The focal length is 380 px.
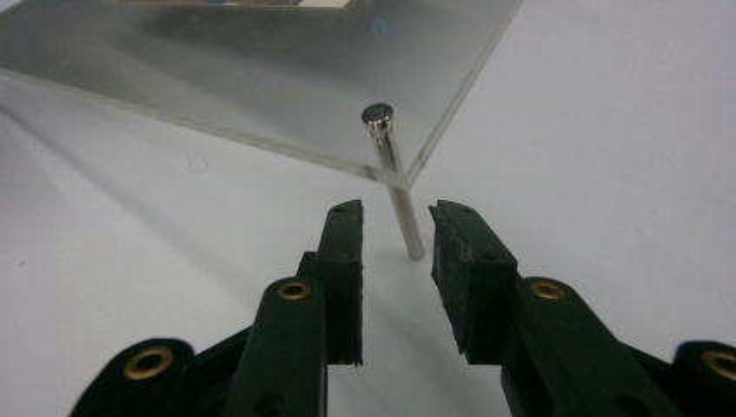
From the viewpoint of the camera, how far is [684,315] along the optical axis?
12.6 centimetres

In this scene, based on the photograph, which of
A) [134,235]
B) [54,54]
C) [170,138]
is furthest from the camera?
[54,54]

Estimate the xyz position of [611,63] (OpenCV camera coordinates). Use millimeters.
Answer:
(131, -78, 200)

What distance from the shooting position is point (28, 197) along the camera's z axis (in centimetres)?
17.3

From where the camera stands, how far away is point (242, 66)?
0.712 ft

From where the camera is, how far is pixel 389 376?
0.122 metres

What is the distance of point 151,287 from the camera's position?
14.4cm

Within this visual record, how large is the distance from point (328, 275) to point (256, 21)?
0.230 metres

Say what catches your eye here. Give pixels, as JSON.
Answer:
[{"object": "metal pin", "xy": [391, 164]}]

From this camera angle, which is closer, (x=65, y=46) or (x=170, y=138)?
(x=170, y=138)

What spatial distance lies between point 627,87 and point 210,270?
0.704 feet

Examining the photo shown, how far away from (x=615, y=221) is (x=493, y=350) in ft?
0.348

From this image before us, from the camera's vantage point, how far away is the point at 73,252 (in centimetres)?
15.5

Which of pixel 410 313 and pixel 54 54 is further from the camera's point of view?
pixel 54 54

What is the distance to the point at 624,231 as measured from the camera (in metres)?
0.145

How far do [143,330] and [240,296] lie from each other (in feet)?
0.118

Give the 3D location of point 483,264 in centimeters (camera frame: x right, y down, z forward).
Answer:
(2.1, 1.0, 6.8)

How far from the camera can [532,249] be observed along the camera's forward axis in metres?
0.143
